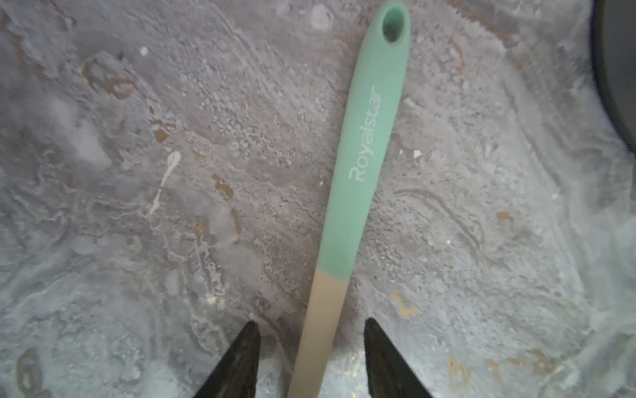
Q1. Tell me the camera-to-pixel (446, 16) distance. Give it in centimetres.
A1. 9.9

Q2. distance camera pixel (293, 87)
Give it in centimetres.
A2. 9.5

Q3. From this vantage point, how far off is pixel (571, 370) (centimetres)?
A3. 11.1

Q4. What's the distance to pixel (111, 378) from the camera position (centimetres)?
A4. 9.7

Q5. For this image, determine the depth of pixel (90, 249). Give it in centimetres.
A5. 9.4

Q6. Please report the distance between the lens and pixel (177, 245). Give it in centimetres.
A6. 9.6

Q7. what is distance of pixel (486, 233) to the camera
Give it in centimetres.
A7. 10.5

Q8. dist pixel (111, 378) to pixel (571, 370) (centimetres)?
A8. 21.8

